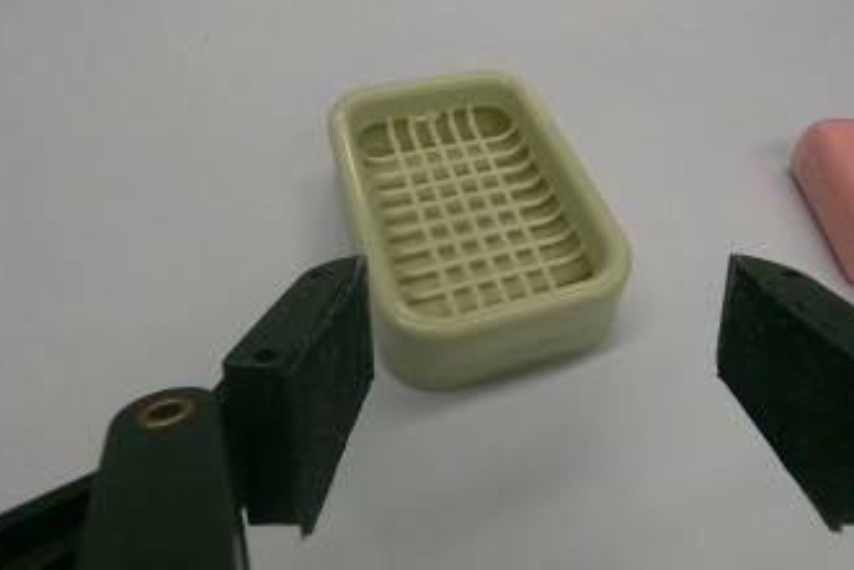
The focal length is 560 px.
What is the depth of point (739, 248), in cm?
22.9
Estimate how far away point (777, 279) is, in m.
0.090
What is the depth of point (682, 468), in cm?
17.3
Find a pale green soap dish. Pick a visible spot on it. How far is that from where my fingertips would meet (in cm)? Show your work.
Where the fingertips would meet: pixel (535, 298), depth ≈ 11.4 cm
Pale green soap dish: pixel (488, 241), depth ≈ 20.6 cm
Forward = object depth - fingertip depth = 20.6 - 11.4 = 9.2 cm
Right of the fingertips ≈ -0.9 cm
Down from the fingertips ≈ -1.5 cm
Distance = √(forward² + right² + down²) = √(9.2² + (-0.9)² + (-1.5)²) = 9.4 cm
